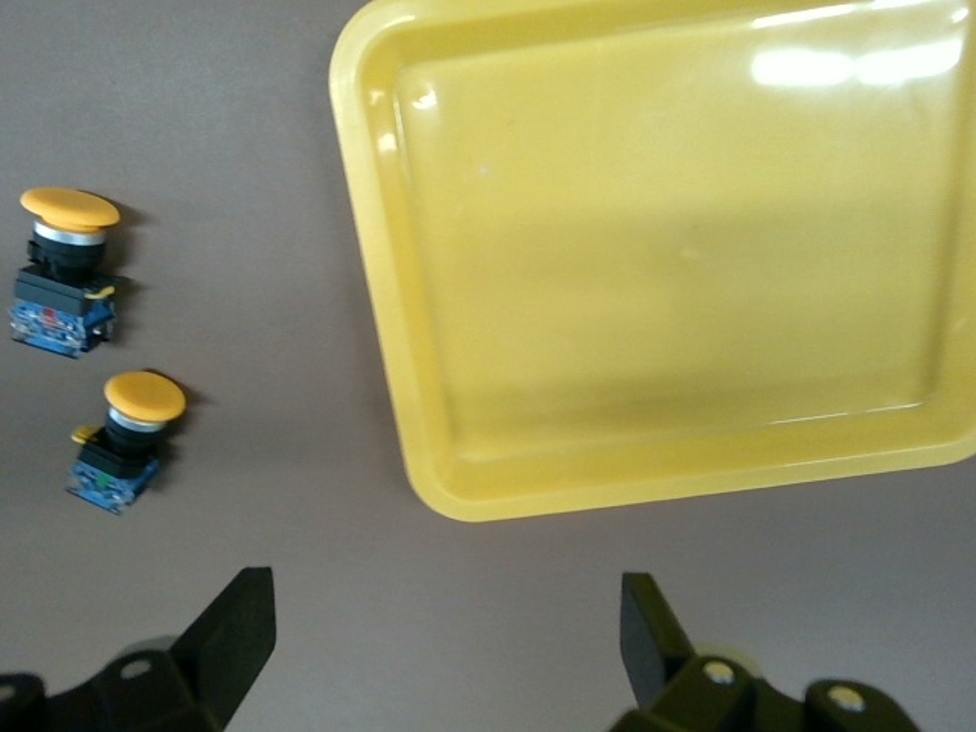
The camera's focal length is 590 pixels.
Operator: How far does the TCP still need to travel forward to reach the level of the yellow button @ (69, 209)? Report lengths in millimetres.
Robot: 129 millimetres.
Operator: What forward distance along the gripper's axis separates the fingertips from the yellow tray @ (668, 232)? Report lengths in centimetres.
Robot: 16.1 centimetres.
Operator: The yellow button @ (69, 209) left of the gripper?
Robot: Yes.
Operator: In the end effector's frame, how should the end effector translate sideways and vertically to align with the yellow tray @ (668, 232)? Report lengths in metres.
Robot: Right by 0.106 metres; up by 0.114 metres.
